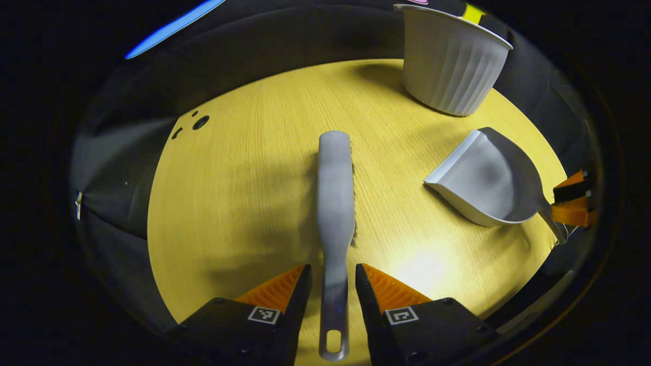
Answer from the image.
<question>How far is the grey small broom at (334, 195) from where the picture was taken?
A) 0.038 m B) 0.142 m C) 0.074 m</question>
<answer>B)</answer>
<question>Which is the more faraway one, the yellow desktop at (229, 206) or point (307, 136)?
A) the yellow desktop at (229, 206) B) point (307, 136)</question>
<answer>B)</answer>
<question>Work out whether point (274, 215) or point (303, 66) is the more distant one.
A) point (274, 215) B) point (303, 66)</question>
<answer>B)</answer>
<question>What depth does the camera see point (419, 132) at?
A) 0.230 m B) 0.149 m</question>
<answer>A)</answer>
